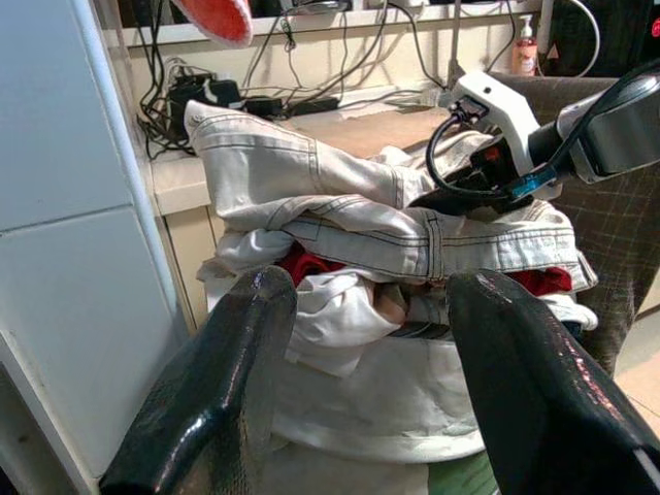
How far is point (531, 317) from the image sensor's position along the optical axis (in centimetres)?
7.2

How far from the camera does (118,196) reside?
280mm

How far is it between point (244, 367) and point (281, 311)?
2.1 centimetres

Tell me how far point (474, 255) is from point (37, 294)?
1.022 ft

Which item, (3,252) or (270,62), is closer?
(3,252)

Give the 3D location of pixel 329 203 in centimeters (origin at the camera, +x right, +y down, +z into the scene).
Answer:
(-0.3, -3.1, 31.1)

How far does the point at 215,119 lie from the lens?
334 millimetres

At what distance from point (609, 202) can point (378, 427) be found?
458mm

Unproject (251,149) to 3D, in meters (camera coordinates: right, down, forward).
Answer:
(-0.066, -0.078, 0.337)

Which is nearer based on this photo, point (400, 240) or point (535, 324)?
point (535, 324)

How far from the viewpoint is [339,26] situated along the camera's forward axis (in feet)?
3.268

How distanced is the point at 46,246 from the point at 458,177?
0.986 feet

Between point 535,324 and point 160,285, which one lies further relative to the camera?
point 160,285

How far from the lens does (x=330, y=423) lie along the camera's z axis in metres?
0.329

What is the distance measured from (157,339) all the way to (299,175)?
0.177m

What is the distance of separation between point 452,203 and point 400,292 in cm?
7.9

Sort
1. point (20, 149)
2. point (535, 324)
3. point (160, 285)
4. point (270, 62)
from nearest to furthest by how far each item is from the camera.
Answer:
point (535, 324), point (20, 149), point (160, 285), point (270, 62)

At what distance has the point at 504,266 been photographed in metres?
0.318

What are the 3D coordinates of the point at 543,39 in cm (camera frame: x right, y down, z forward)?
(60.2, -59.1, 119.4)

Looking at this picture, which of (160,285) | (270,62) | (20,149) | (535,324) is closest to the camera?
(535,324)

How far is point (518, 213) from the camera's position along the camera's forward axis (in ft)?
1.108

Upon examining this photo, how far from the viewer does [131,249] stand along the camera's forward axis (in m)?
0.298

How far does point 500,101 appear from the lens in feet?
0.970
